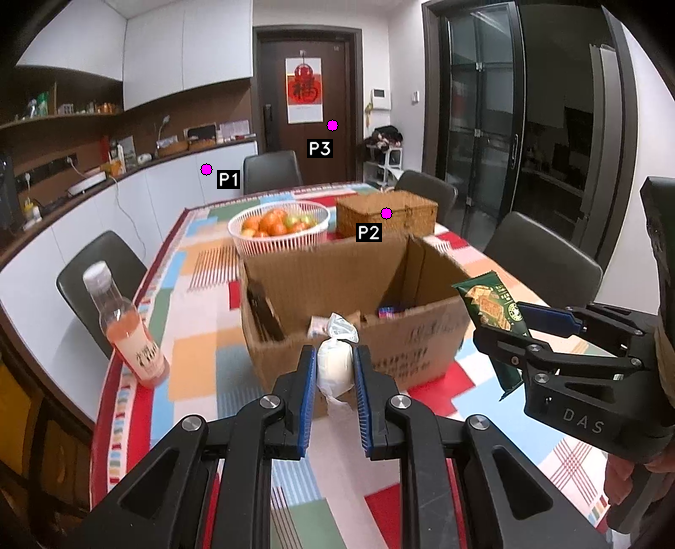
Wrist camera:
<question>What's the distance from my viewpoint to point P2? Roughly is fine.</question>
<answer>0.6 m.</answer>
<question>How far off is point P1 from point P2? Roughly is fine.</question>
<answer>1.7 m.</answer>
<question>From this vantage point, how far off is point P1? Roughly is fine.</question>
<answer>1.6 m.</answer>
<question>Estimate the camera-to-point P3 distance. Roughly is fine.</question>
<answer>2.2 m.</answer>
